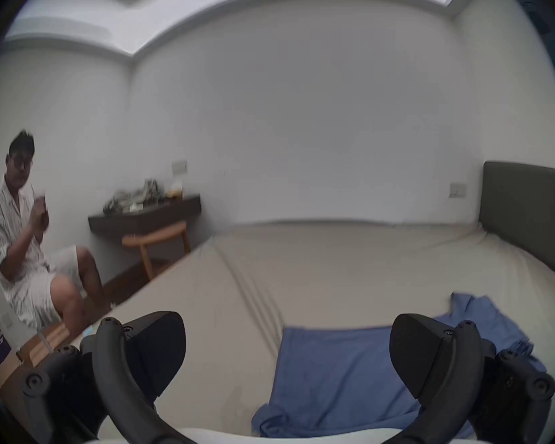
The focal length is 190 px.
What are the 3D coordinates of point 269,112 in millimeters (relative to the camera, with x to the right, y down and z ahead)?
(-64, -749, 1172)

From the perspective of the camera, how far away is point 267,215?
1.382 m

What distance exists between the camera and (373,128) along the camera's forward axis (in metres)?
1.043

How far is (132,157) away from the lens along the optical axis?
1.559m

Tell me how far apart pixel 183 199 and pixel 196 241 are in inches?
17.79

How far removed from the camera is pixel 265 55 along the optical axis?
1046 millimetres

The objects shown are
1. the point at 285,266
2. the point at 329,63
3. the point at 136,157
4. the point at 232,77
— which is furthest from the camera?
the point at 136,157

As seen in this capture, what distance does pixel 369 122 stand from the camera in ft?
3.413

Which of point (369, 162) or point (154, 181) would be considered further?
point (154, 181)

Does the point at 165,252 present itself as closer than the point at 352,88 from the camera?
No

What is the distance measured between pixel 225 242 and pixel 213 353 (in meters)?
0.754

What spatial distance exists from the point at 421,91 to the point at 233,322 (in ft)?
5.500

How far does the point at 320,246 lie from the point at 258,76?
1.225m

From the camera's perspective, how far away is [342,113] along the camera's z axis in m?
1.066

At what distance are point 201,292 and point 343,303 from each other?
1.597 ft

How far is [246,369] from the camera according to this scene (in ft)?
1.093

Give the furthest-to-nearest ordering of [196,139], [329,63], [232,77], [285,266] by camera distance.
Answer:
[196,139]
[232,77]
[329,63]
[285,266]

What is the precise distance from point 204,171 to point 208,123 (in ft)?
1.245

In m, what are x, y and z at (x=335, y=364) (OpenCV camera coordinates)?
(0.118, 0.304, 0.319)

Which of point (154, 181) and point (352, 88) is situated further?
point (154, 181)

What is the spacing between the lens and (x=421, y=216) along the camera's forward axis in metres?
1.111

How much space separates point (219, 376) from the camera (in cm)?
31.2

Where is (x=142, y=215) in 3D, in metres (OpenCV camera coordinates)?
(-0.787, -0.036, 0.941)
